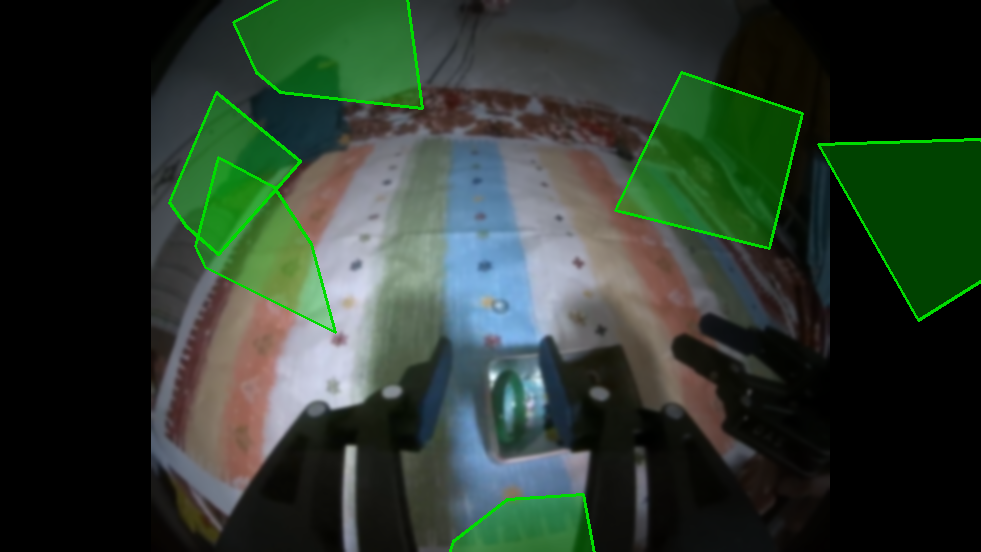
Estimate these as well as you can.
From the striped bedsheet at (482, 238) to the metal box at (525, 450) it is 0.30m.
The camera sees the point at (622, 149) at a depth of 0.74m.
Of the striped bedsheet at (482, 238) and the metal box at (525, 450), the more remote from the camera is the striped bedsheet.
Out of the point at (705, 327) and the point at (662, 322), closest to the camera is the point at (705, 327).
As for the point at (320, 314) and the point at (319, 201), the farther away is the point at (319, 201).
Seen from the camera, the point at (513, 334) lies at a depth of 0.31m.
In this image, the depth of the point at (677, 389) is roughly 0.27m.
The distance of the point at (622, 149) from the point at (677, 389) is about 0.78m.
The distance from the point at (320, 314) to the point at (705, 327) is 0.42m.
